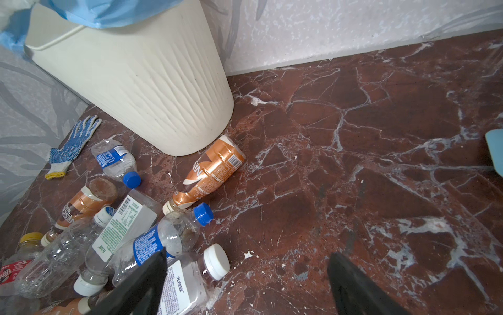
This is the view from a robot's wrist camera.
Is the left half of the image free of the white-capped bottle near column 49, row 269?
no

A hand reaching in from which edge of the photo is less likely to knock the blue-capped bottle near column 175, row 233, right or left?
right

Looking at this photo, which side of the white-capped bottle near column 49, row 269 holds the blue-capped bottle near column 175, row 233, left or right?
right

